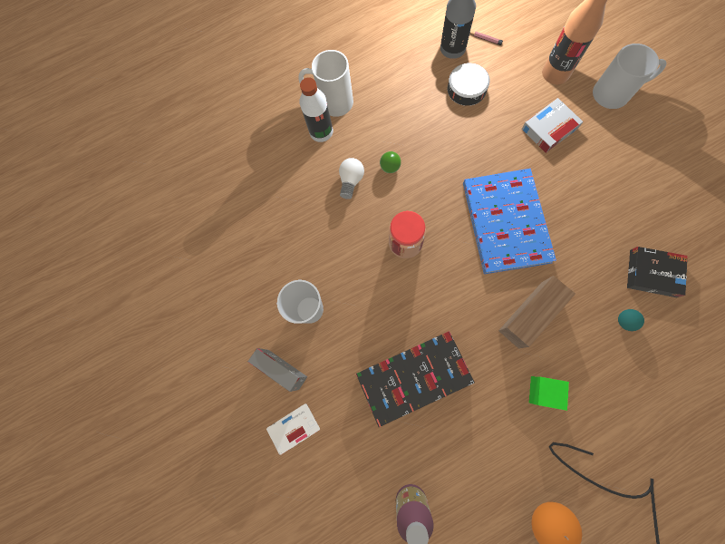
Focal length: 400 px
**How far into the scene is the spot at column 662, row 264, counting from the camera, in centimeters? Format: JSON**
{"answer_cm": 74.4}

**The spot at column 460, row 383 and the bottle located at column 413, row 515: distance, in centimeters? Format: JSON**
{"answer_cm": 22.2}

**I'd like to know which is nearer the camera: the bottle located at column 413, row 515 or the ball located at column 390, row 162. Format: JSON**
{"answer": "bottle"}

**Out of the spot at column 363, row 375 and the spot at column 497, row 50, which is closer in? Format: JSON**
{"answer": "spot at column 363, row 375"}

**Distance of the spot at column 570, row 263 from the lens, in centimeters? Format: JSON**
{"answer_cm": 78.1}

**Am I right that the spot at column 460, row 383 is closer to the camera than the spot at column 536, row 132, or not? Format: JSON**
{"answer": true}

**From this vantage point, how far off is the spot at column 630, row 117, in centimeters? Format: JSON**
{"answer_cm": 84.5}

